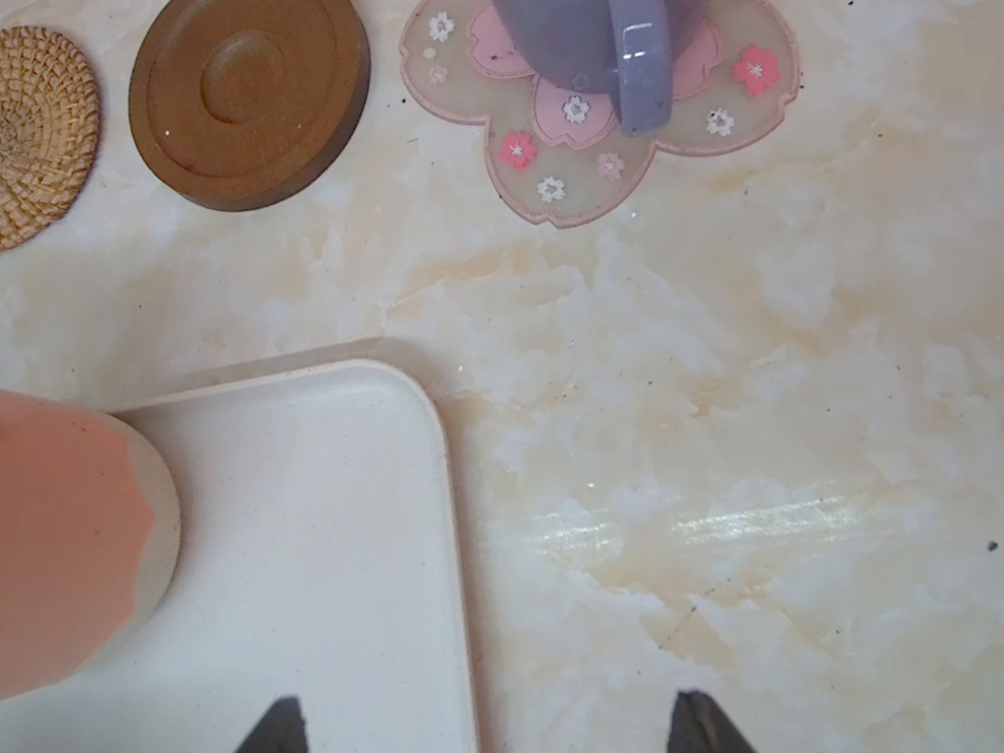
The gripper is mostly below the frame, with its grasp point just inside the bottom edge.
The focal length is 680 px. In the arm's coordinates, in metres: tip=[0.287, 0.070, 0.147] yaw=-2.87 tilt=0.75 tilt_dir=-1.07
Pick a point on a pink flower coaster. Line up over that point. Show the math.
Pink flower coaster: at (562, 158)
Where the gripper would land: (571, 634)
Offset right in the picture ≈ 0.001 m
Offset up in the picture ≈ 0.160 m
Picture right, in the arm's axes = (cos(yaw), sin(yaw)) = (cos(-2.87), sin(-2.87)) = (-0.963, -0.268)
Picture up, in the arm's axes = (-sin(yaw), cos(yaw)) = (0.268, -0.963)
Move = offset right * picture right + offset up * picture up = 0.001 * (-0.963, -0.268) + 0.160 * (0.268, -0.963) = (0.042, -0.154) m
Target = tip + move = (0.287, 0.070) + (0.042, -0.154) = (0.329, -0.084) m
Length of the move = sqrt(0.042^2 + (-0.154)^2) = 0.160 m
Already lined up (within 0.02 m)? 0.160 >= 0.02, so no
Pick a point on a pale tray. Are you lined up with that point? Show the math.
Pale tray: at (311, 607)
Where the gripper would land: (571, 634)
Offset right in the picture ≈ -0.092 m
Offset up in the picture ≈ 0.006 m
Picture right, in the arm's axes = (cos(yaw), sin(yaw)) = (cos(-2.87), sin(-2.87)) = (-0.963, -0.268)
Picture up, in the arm's axes = (-sin(yaw), cos(yaw)) = (0.268, -0.963)
Move = offset right * picture right + offset up * picture up = -0.092 * (-0.963, -0.268) + 0.006 * (0.268, -0.963) = (0.090, 0.019) m
Target = tip + move = (0.287, 0.070) + (0.090, 0.019) = (0.377, 0.089) m
Length of the move = sqrt(0.090^2 + 0.019^2) = 0.092 m
Lined up (within 0.02 m)? 0.092 >= 0.02, so no
